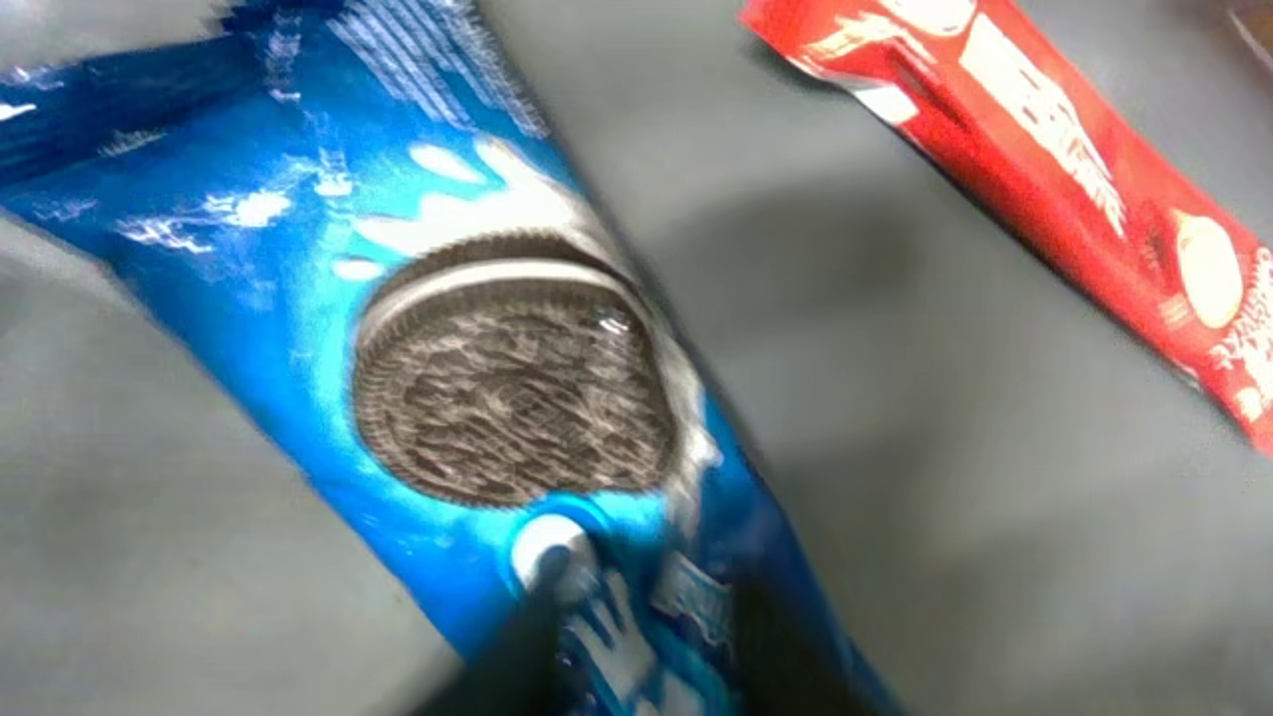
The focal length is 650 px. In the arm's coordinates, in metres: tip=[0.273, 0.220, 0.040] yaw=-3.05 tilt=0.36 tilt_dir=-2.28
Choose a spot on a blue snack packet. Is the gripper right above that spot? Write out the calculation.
Blue snack packet: pixel (303, 170)
Where the gripper would land: (630, 578)
Gap right in the picture ≈ -0.043 m
Gap up in the picture ≈ 0.059 m
Picture right, in the arm's axes = (cos(yaw), sin(yaw)) = (cos(-3.05), sin(-3.05)) = (-0.996, -0.091)
Picture up, in the arm's axes = (-sin(yaw), cos(yaw)) = (0.091, -0.996)
Move = gap right · picture right + gap up · picture up = -0.043 · (-0.996, -0.091) + 0.059 · (0.091, -0.996) = (0.048, -0.055) m
New position = tip + move = (0.273, 0.220) + (0.048, -0.055) = (0.321, 0.165) m
Distance to move = √(0.048² + (-0.055)²) = 0.073 m
Lined up (within 0.02 m)? 0.073 ≥ 0.02, so no
